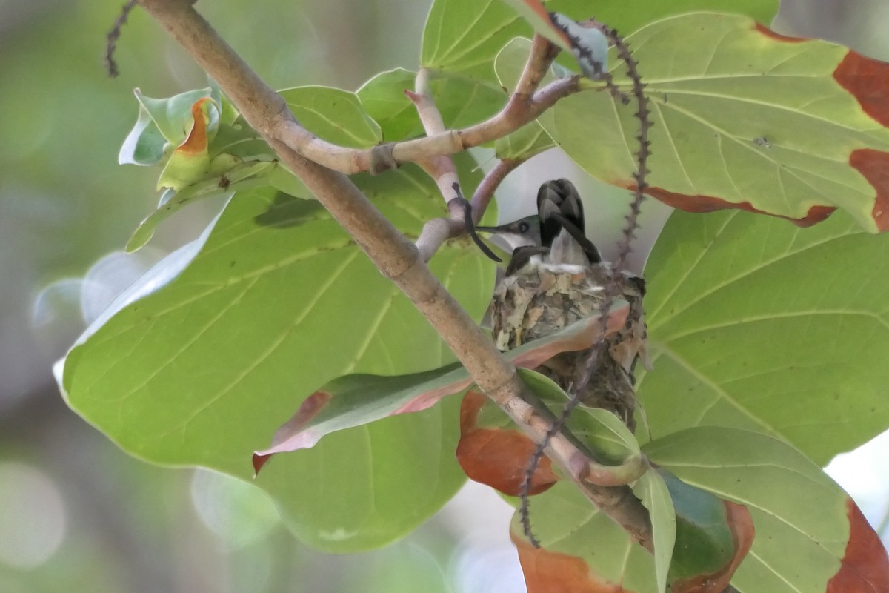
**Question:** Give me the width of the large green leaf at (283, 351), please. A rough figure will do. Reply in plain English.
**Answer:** 0.12 m, roughly.

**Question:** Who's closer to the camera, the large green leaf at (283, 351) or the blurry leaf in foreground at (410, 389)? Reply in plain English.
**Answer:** The blurry leaf in foreground, by the look of it.

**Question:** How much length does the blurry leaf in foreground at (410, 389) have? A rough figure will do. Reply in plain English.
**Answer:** That's around 0.10 m.

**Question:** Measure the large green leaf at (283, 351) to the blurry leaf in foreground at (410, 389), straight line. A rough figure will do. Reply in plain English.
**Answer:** I'd say 0.09 m.

